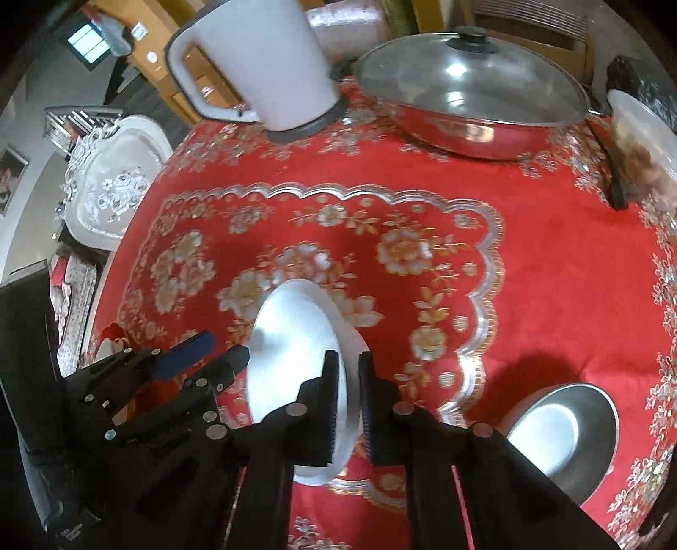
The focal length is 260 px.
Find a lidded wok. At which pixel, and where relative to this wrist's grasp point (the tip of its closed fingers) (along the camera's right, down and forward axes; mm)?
[470, 93], offset (169, -306, 119)

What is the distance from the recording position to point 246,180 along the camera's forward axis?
0.327 m

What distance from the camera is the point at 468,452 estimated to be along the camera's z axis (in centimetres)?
6.0

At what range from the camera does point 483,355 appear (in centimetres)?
17.2

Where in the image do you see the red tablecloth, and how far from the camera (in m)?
(423, 203), 0.228 m

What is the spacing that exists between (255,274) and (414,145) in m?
0.228

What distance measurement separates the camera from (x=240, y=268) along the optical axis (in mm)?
273

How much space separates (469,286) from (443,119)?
0.454 ft

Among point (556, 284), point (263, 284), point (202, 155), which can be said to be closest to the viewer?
point (556, 284)

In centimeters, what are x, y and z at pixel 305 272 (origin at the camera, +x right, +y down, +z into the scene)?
(-3.8, -1.7, 24.2)

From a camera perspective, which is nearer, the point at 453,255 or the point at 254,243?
the point at 453,255

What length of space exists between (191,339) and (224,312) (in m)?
0.104

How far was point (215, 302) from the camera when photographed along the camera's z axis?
10.60 inches

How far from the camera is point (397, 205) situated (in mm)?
236

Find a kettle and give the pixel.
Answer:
(275,64)

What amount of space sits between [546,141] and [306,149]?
28.8 centimetres

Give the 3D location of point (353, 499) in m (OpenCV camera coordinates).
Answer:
(0.007, 0.170, 0.163)

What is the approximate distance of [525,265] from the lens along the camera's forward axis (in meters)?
0.180

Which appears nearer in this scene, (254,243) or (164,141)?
(254,243)

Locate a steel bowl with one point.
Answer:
(563, 432)

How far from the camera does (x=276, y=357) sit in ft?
0.504
